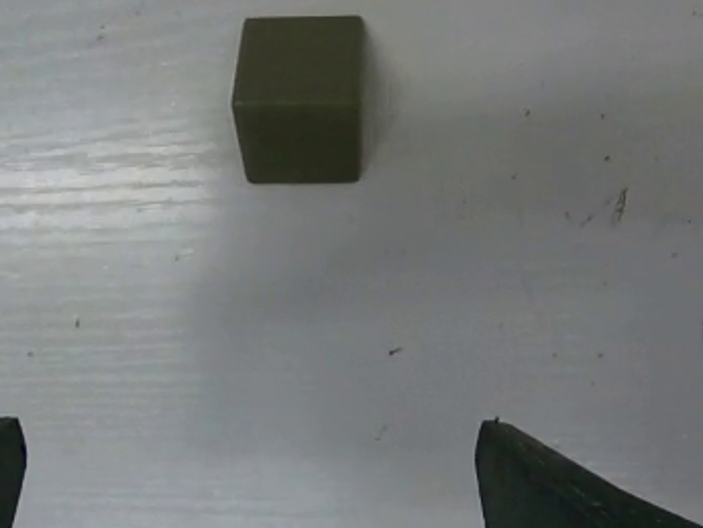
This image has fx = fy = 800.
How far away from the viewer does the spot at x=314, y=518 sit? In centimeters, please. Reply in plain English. It's 22cm away.
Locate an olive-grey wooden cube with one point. x=298, y=98
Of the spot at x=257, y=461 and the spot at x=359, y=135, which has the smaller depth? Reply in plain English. The spot at x=359, y=135 is the nearer one.
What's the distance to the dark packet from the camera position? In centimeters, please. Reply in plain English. I don't see a dark packet.
